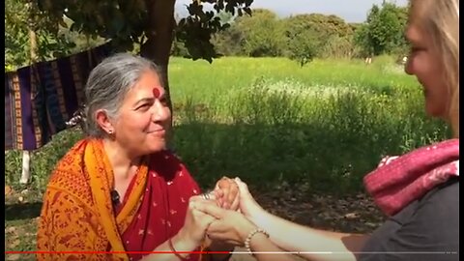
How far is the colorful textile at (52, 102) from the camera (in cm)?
185.1
